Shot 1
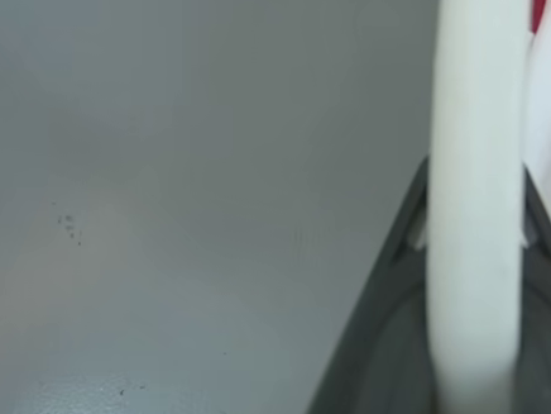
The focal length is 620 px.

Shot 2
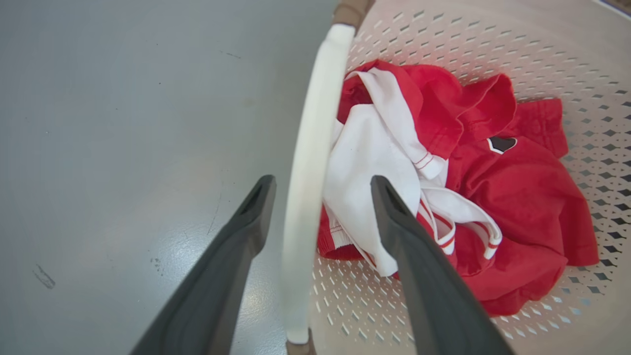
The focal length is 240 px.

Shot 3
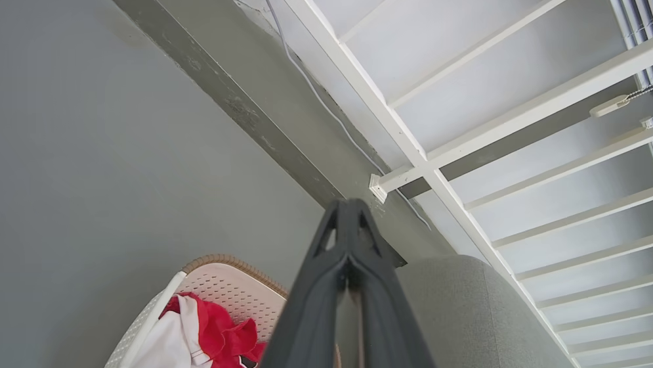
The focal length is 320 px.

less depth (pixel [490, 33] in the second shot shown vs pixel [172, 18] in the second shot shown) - Pixel [490, 33] in the second shot shown.
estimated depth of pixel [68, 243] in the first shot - 13.9 inches.
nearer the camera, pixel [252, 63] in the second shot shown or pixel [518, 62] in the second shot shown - Pixel [518, 62] in the second shot shown.
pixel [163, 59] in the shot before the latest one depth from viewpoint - 8.4 inches.
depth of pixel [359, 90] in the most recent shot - 30.2 inches.
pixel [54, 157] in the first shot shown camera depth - 14.7 inches.
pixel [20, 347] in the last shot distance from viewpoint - 13.2 inches.
